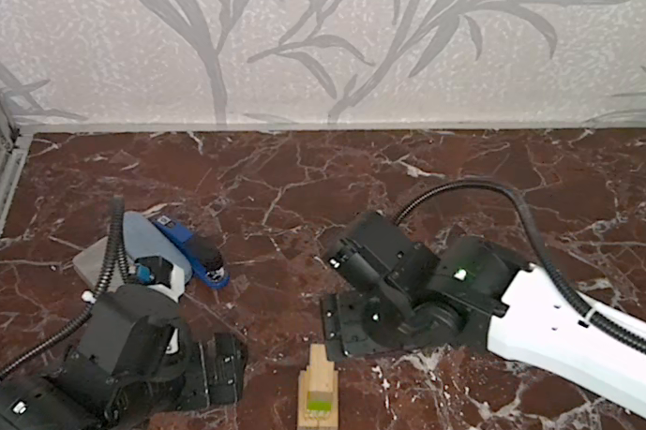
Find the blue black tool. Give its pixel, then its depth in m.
(205, 261), 1.012 m
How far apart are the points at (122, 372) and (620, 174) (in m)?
0.950
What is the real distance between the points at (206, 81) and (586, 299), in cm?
84.0
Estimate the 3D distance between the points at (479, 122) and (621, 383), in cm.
85.2
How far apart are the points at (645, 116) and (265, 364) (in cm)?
85.0
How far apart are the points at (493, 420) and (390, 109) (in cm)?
58.4
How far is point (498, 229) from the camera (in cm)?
110.4
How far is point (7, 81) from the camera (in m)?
1.192
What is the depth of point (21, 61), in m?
1.166
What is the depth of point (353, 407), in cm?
91.4
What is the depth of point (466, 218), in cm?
111.8
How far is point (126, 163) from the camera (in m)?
1.198
